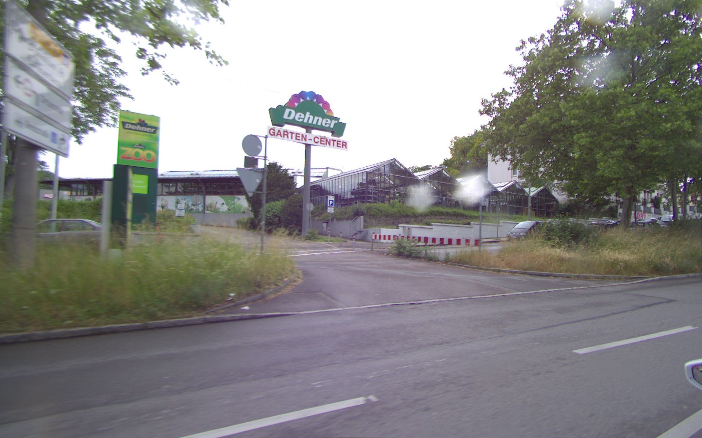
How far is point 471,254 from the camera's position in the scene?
1395 centimetres

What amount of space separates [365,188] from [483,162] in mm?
56410

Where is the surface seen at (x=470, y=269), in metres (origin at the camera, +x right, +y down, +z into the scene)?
(3.97, 1.58, 12.24)

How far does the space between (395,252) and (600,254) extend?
25.6 feet

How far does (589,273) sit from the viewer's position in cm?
1170

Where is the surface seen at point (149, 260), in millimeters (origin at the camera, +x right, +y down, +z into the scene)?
(-4024, 730, 7097)

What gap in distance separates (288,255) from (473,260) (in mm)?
7399

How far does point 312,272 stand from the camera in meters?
10.1

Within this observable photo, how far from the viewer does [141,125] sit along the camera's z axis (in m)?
20.1

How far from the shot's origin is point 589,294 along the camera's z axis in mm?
8294

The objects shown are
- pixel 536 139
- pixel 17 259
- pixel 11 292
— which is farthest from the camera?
pixel 536 139

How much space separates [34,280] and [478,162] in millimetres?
75315

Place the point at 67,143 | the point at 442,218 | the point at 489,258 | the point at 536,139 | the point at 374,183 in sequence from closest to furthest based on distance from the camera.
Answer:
the point at 67,143, the point at 489,258, the point at 536,139, the point at 442,218, the point at 374,183

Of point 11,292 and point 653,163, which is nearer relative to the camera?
point 11,292

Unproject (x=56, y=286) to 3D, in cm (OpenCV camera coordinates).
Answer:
(-477, 100, 578)

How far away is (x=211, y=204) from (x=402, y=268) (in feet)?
140

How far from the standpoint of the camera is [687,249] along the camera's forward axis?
13835 mm

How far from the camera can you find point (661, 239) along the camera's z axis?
15.4 meters

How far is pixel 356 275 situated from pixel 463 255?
5617mm

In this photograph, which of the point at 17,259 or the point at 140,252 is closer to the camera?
the point at 17,259

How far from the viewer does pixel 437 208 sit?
3381 cm

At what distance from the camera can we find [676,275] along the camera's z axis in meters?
12.1

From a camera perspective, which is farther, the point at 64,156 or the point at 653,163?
the point at 653,163
